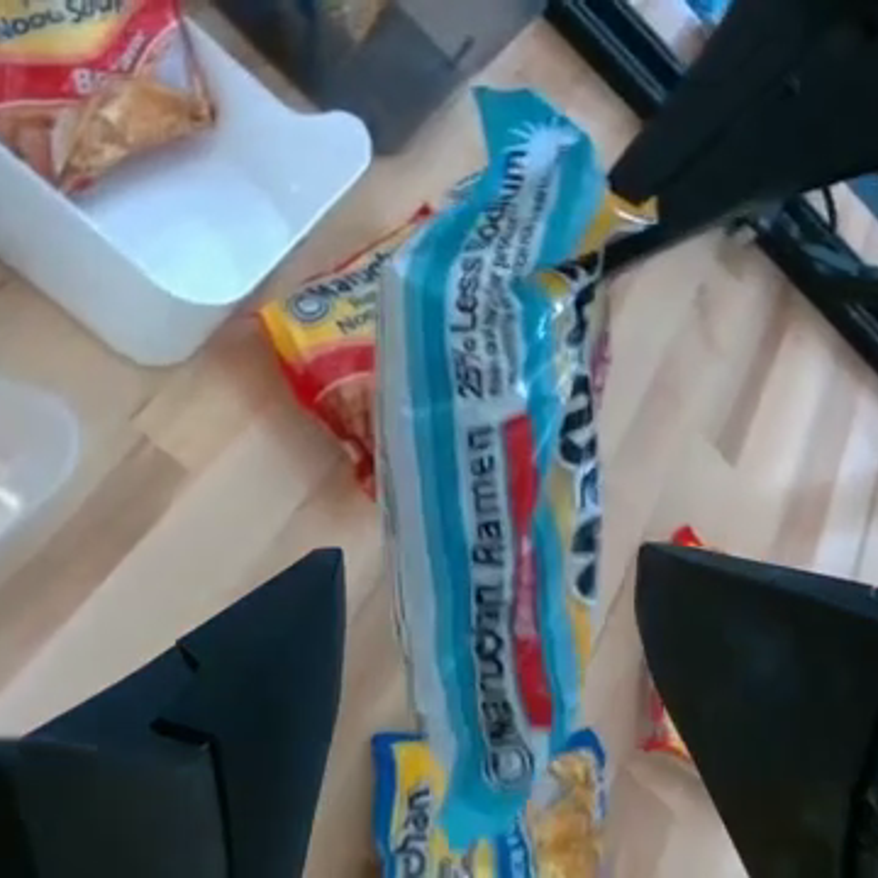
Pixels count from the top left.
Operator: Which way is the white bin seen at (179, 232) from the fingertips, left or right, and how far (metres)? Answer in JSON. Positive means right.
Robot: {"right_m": -0.129}
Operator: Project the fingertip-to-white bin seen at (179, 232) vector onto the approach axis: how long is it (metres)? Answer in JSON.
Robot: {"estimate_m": 0.303}
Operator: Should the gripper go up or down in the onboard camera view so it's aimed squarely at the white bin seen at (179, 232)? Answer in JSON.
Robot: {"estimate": "up"}
